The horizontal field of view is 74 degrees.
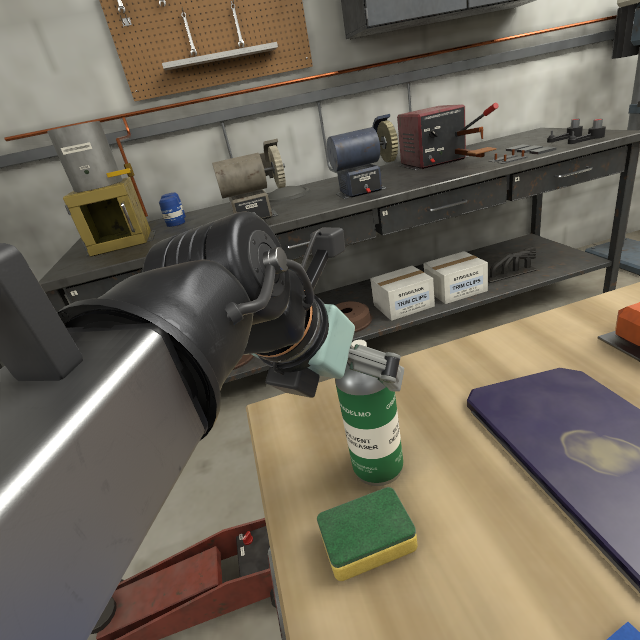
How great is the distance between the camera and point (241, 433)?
2.02m

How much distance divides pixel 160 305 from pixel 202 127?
2281mm

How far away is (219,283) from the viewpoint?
21.3 centimetres

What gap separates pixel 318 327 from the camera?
0.33 meters

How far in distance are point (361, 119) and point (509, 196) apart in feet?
3.01

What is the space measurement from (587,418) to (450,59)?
2413 mm

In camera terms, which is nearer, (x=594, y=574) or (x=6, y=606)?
(x=6, y=606)

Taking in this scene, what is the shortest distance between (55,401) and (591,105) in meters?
3.41

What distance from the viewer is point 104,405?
13.6 centimetres

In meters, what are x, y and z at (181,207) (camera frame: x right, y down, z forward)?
(-0.711, -0.577, 2.172)

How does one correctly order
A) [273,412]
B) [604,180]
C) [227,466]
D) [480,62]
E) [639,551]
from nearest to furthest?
[639,551] < [273,412] < [227,466] < [480,62] < [604,180]

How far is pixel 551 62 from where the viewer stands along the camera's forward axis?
249.7cm

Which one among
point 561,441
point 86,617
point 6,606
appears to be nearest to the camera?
point 6,606

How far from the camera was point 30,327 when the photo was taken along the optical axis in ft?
0.44

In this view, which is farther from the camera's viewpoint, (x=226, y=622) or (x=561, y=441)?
(x=226, y=622)

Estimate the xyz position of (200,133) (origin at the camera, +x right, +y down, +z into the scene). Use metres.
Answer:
(-0.615, -0.960, 2.179)

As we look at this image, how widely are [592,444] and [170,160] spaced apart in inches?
88.13

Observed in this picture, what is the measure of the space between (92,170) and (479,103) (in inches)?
83.53

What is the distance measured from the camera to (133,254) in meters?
1.74

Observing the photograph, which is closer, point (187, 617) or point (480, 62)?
point (187, 617)

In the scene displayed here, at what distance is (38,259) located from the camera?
223.0 centimetres

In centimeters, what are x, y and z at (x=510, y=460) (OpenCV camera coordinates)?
(23.9, 17.6, 53.2)

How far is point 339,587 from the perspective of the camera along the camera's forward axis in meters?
0.43
